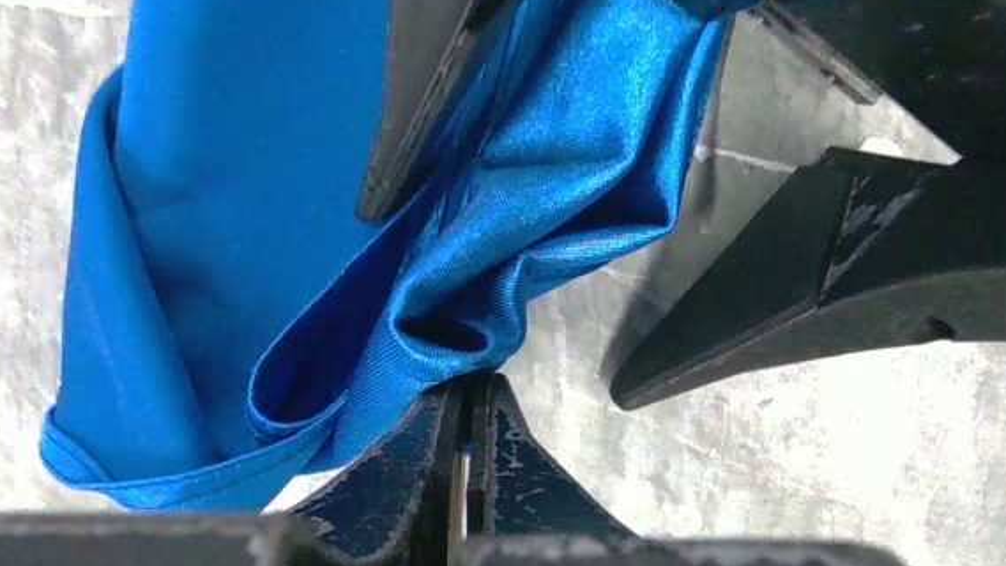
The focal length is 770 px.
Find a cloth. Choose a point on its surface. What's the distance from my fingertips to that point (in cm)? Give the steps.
Where the fingertips would meet: at (476, 384), depth ≈ 14.9 cm
Cloth: at (209, 370), depth ≈ 17.9 cm
Ahead = object depth - fingertip depth = 17.9 - 14.9 = 3.0 cm
Right of the fingertips ≈ -6.4 cm
Down from the fingertips ≈ 0.0 cm
Straight-line distance = √(ahead² + right² + down²) = √(3.0² + (-6.4)² + 0.0²) = 7.1 cm
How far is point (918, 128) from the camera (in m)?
0.177
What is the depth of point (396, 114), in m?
0.140
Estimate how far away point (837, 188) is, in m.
0.150
